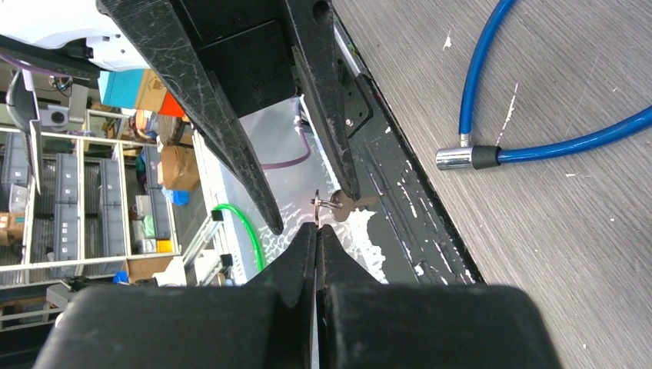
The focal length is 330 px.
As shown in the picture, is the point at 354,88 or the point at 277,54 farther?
the point at 354,88

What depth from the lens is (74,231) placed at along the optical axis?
3.302 meters

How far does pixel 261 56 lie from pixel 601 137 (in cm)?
26.4

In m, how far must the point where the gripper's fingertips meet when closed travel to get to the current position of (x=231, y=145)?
0.051

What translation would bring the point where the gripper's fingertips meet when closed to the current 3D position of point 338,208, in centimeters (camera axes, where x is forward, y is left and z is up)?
(0.8, -1.1, 0.9)

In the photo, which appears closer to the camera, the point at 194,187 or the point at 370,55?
the point at 370,55

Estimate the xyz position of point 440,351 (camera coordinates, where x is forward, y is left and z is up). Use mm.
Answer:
(30, -11, -15)

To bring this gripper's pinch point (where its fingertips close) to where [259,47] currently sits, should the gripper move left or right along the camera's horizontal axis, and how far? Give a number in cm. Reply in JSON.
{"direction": "left", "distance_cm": 2.7}

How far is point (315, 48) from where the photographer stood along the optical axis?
13.4 cm

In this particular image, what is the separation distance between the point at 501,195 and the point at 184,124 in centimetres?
167.2

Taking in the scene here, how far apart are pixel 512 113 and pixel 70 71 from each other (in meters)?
0.505

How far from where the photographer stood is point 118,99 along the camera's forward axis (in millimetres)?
773

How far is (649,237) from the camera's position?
0.790 ft

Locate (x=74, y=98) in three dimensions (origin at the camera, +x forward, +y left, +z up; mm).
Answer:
(716, 539, 196)

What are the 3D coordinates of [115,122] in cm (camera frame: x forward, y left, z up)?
(444.4, 277.7, 89.0)

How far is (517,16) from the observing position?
314 millimetres

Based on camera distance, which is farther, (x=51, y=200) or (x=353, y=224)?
(x=51, y=200)

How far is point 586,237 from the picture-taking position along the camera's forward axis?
26.9 centimetres

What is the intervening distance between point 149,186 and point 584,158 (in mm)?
4288

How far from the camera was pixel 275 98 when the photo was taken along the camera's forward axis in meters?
0.186

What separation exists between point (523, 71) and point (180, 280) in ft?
3.219

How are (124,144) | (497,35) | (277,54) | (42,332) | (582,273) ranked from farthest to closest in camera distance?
(124,144) > (42,332) > (497,35) > (582,273) > (277,54)

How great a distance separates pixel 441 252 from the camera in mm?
368

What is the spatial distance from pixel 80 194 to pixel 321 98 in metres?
4.254

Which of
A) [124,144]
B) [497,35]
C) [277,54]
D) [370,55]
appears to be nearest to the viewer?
[277,54]

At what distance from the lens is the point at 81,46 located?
0.385 meters

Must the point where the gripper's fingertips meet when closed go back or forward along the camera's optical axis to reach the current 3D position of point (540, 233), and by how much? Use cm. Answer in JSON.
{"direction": "forward", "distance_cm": 14.4}
